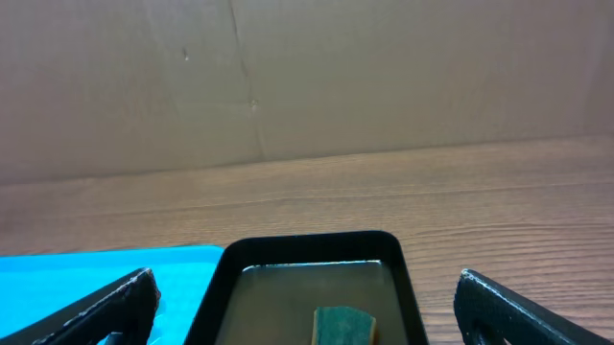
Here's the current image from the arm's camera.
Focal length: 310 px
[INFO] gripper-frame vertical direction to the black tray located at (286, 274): down
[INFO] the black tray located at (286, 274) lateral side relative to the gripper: left
